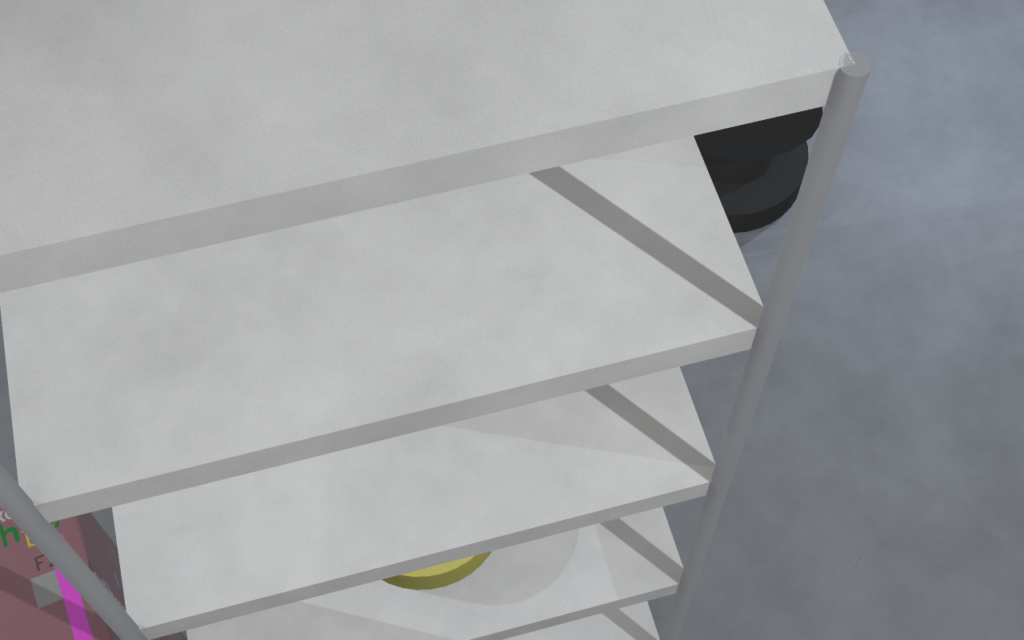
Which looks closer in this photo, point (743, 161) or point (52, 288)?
point (52, 288)

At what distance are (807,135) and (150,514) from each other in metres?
0.587

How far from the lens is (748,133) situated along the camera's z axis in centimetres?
103.0

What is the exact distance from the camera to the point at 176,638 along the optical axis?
91.6cm

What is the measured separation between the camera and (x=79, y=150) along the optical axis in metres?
0.388

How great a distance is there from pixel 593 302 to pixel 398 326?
7.7cm

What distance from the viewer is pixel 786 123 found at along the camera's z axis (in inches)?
40.20

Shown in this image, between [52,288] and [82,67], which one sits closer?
[82,67]

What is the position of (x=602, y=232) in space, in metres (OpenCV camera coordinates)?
(0.037, -0.035, 0.559)

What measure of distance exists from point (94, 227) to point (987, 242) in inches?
35.64

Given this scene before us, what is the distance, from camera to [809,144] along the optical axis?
1.177 meters

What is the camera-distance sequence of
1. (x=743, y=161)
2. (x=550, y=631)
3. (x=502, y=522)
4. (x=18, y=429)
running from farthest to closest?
1. (x=743, y=161)
2. (x=550, y=631)
3. (x=502, y=522)
4. (x=18, y=429)

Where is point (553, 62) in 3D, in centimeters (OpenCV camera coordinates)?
(1.2, -7.5, 40.2)

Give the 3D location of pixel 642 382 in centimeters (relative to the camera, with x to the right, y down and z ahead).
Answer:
(6.6, 3.2, 70.0)

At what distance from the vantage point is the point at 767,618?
97.9cm

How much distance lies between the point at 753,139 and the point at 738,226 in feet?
0.336

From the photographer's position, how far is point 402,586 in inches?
31.82

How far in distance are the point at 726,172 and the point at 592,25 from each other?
27.97 inches

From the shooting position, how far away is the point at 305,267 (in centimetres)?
55.2

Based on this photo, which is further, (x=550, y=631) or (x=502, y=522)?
(x=550, y=631)

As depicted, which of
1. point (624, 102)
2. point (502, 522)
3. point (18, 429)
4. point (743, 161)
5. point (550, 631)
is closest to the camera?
point (624, 102)

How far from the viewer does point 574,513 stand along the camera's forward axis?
66.7 centimetres

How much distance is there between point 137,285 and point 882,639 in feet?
2.078
